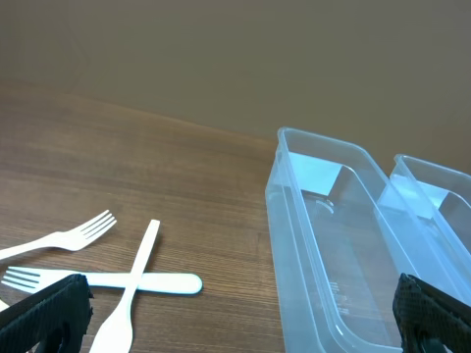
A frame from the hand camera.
> does the tool need to go right to center on the forks @ (177, 283)
Yes or no?
No
> how far is the forks @ (177, 283) in front of gripper along the direction its pointing
Reply in plain English.
It's 0.146 meters.
